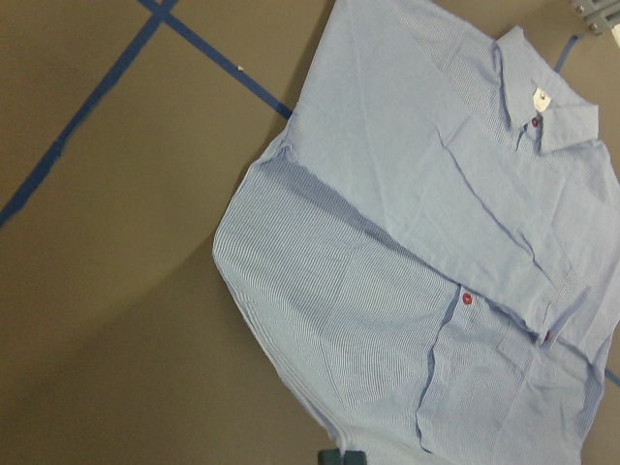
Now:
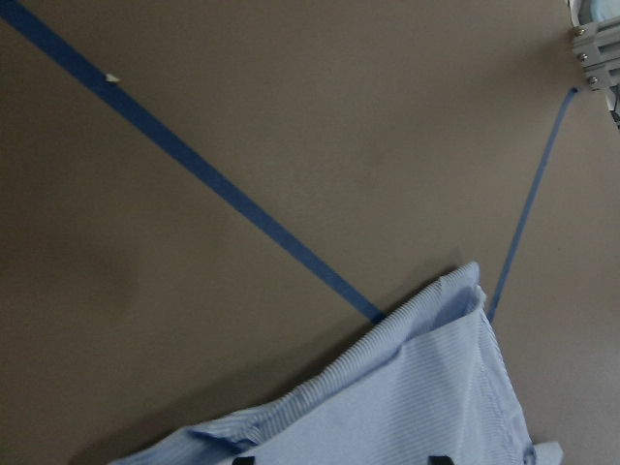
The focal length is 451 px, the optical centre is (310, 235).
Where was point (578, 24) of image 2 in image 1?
out of view
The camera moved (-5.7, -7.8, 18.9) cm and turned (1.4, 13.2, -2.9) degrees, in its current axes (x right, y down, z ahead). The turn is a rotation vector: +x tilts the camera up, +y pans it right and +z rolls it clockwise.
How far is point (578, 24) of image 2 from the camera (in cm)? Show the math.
Match in image 1: out of view, so can't triangulate
Depth ≈ 45.7 cm
